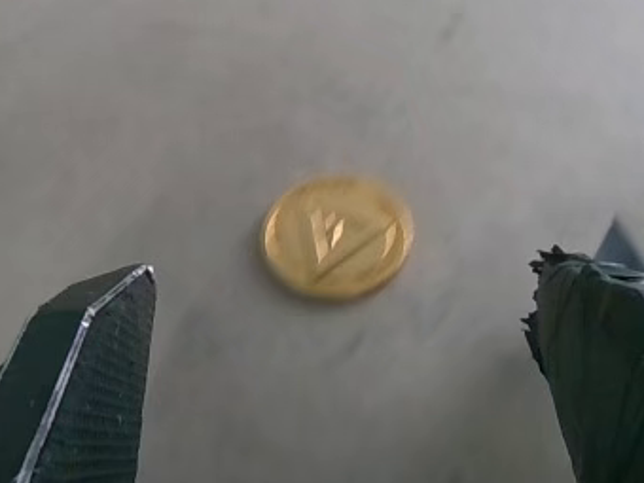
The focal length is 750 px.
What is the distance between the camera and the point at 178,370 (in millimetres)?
106

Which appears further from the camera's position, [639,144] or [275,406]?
[639,144]

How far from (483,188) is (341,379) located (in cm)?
4.1

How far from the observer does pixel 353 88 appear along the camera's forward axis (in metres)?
0.138

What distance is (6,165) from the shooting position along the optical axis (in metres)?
0.129

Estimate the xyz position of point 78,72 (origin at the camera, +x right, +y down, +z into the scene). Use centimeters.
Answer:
(-4.8, -3.3, 14.3)

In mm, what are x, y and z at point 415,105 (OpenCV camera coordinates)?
(17, -24, 135)

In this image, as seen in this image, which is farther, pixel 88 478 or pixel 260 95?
pixel 260 95

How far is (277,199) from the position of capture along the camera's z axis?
0.401 feet

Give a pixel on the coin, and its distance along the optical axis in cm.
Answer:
(336, 237), 11.9 cm

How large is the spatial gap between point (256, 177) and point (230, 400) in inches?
1.60

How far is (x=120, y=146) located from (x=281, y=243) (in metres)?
0.036

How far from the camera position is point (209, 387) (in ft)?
0.342

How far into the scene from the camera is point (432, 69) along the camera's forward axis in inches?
5.53

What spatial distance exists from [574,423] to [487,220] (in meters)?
0.038

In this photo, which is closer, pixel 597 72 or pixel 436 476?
pixel 436 476

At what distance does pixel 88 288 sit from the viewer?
9.2cm

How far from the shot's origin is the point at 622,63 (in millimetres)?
142
